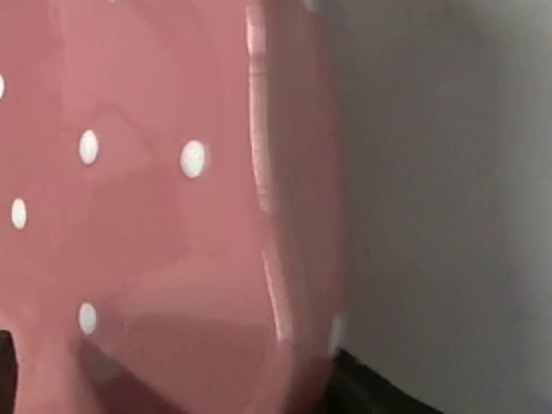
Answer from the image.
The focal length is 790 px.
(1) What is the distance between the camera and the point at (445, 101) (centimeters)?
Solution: ~14.7 centimeters
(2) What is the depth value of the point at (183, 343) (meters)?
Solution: ~0.135 meters
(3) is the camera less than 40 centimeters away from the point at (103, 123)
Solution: yes
